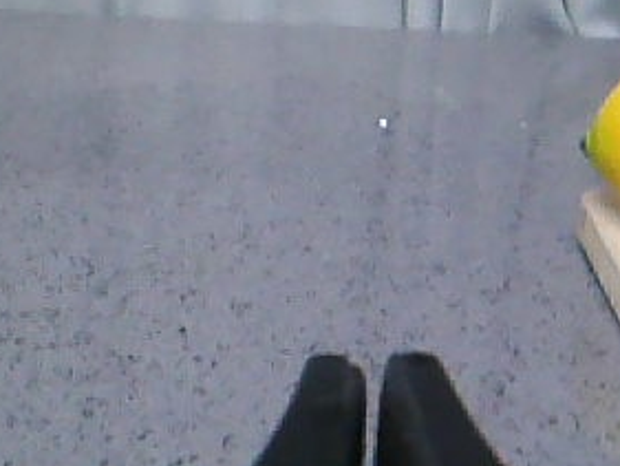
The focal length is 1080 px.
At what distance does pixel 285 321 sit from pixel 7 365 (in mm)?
85

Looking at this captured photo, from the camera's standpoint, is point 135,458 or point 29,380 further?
point 29,380

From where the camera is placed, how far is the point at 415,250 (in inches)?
16.11

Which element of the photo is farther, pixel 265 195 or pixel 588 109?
pixel 588 109

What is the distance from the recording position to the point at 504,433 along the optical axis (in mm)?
304

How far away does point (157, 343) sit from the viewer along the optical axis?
346mm

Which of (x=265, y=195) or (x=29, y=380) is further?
(x=265, y=195)

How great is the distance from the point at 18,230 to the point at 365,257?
0.131m

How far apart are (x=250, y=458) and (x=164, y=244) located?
0.134m

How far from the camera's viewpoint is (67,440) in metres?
0.299

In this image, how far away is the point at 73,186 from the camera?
1.505ft

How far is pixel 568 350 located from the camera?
1.135 feet

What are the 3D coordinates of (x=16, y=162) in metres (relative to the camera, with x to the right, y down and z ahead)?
(-0.128, -0.031, 0.483)

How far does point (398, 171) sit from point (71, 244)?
151 millimetres

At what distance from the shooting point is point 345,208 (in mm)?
444

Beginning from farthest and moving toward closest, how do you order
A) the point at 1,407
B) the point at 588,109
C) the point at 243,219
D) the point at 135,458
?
the point at 588,109 > the point at 243,219 > the point at 1,407 > the point at 135,458

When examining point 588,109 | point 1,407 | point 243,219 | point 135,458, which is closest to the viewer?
point 135,458

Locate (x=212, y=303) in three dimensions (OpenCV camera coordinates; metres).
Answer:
(-0.032, 0.023, 0.369)

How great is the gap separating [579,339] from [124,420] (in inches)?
5.70

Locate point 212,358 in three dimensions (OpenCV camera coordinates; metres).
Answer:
(-0.029, 0.038, 0.337)

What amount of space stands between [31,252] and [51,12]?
1.234 feet

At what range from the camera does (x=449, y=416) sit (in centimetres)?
9.9

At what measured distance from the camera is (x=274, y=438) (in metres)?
0.096
